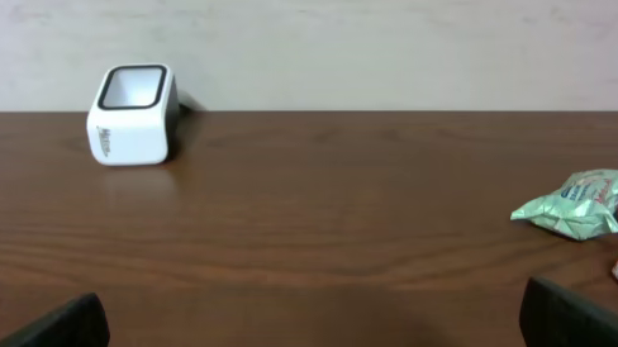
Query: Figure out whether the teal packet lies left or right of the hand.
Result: right
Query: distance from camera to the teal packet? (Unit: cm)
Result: ~35 centimeters
